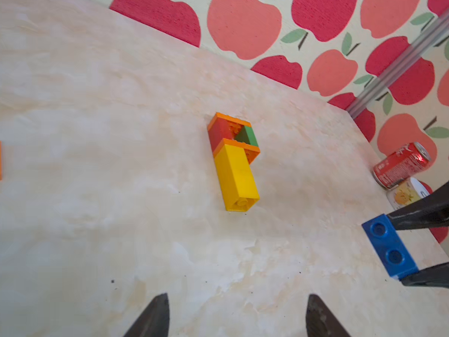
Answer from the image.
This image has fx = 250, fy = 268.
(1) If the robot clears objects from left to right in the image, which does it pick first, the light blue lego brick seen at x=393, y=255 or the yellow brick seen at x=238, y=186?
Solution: The yellow brick
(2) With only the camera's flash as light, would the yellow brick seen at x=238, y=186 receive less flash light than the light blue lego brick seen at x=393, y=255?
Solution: Yes
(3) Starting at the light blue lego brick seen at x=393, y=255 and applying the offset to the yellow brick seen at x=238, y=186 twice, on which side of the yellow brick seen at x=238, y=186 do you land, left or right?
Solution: Left
